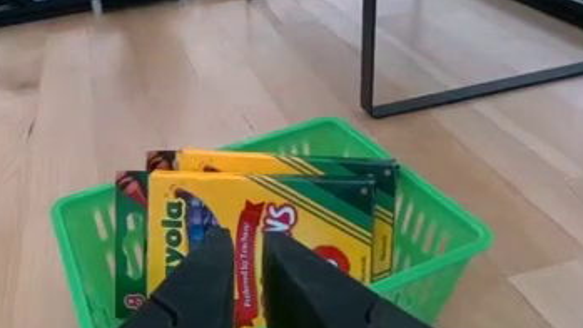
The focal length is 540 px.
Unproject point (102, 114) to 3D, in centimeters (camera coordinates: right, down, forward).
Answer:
(-15.3, -4.0, 42.3)

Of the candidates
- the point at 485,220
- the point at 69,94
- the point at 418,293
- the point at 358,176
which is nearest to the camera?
the point at 418,293

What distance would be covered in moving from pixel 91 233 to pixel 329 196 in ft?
0.363

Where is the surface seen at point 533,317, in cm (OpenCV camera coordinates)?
(10.4, 6.7, 25.8)

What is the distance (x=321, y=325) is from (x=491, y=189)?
0.925 ft

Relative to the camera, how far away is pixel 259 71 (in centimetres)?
48.0

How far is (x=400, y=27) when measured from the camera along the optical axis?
1.784 feet

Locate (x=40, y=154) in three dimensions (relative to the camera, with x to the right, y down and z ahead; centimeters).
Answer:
(-18.3, -0.7, 37.5)

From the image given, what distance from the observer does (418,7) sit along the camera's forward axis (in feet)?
1.931

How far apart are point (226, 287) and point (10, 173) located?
336 mm

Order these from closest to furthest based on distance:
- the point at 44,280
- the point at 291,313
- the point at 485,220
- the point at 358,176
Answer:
the point at 291,313 → the point at 358,176 → the point at 44,280 → the point at 485,220

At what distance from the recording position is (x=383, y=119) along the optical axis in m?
0.404

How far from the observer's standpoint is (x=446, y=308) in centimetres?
26.2

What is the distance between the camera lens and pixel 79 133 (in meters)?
0.401

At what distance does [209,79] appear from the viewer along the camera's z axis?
18.43 inches

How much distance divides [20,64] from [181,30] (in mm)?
170

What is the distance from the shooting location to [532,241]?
0.297 metres

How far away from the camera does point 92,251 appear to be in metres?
0.245

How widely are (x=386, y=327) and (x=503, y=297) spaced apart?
8.57 inches

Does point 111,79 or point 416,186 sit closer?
point 416,186

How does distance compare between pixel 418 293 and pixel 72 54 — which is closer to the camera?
pixel 418 293

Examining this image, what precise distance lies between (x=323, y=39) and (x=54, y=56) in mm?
272

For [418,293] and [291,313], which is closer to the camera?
[291,313]
